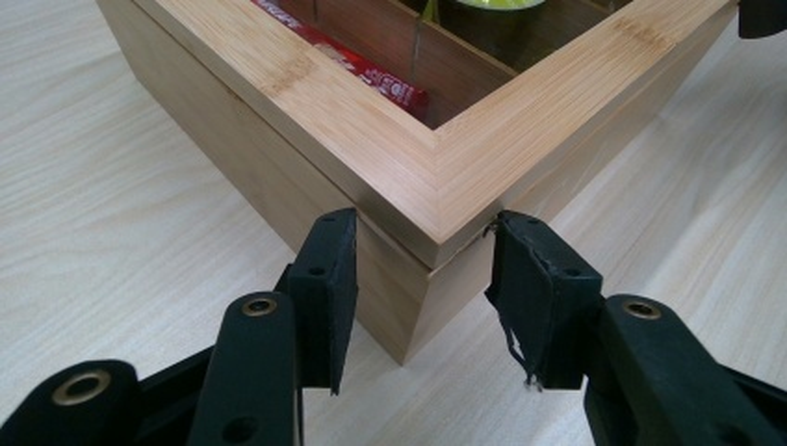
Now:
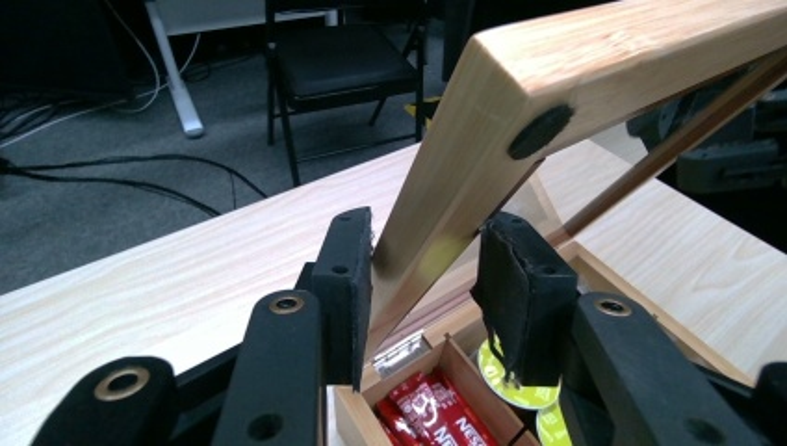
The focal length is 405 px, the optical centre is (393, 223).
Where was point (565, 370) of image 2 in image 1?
on the gripper
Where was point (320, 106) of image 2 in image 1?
out of view
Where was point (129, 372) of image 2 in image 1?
on the gripper
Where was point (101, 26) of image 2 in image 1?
out of view
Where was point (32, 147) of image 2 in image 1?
out of view
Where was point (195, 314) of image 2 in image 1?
out of view
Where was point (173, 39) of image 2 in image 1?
out of view
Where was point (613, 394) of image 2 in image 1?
on the gripper
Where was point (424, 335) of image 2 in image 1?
out of view
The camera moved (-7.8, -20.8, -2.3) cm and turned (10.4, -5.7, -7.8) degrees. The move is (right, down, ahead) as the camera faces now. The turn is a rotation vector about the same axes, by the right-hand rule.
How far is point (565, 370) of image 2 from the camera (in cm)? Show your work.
Match in image 1: it moves with the camera, so can't triangulate
Estimated depth ≈ 7.5 cm
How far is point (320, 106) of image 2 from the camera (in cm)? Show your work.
Match in image 1: out of view, so can't triangulate
Estimated depth ≈ 111.7 cm
